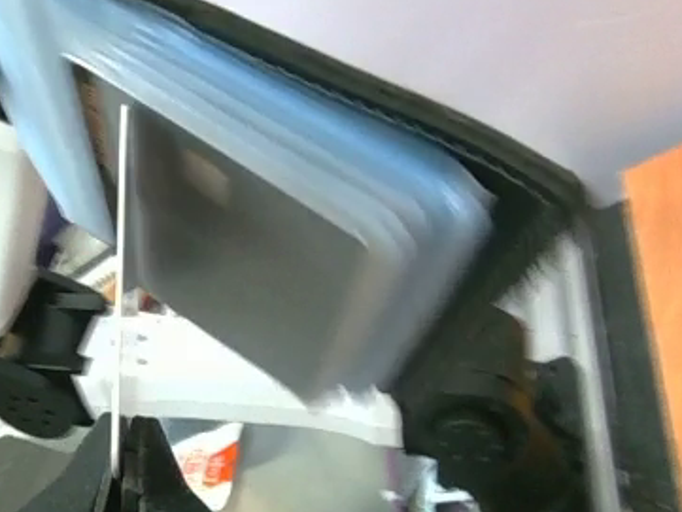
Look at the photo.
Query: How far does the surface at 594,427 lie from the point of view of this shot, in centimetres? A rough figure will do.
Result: It's roughly 55 cm from the lens.
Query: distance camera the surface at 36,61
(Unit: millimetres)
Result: Roughly 132 mm from the viewpoint.
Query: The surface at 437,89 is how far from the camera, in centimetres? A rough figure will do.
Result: Looks like 71 cm.
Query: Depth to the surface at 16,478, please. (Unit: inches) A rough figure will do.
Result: Around 119 in.
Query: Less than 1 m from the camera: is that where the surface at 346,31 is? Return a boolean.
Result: True
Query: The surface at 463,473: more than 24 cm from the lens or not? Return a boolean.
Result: True
